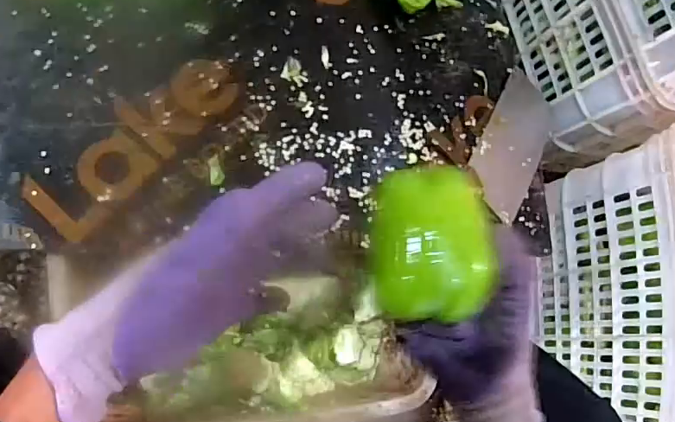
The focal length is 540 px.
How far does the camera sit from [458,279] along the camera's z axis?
0.287 meters

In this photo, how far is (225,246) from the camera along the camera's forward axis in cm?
23.9

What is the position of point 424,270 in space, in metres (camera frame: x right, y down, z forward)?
(0.048, 0.030, 0.285)

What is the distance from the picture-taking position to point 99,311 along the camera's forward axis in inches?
9.45

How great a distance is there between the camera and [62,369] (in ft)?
0.754

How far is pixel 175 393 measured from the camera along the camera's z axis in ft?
1.723

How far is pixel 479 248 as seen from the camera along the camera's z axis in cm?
29.4

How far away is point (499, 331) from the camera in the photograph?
31.1 centimetres

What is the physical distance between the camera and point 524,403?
31.7 cm

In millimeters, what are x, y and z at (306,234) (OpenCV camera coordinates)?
(-19, 15, 333)

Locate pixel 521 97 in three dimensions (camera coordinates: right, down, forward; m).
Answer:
(0.226, -0.135, 0.599)

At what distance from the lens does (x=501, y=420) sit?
0.315 meters
